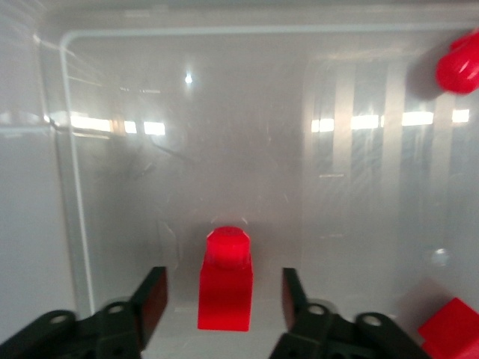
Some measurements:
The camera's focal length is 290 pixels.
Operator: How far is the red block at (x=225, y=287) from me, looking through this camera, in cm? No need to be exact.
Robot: 16 cm
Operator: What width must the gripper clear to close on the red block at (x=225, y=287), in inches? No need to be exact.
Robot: 1 in
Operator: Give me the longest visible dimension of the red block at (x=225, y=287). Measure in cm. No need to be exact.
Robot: 6 cm
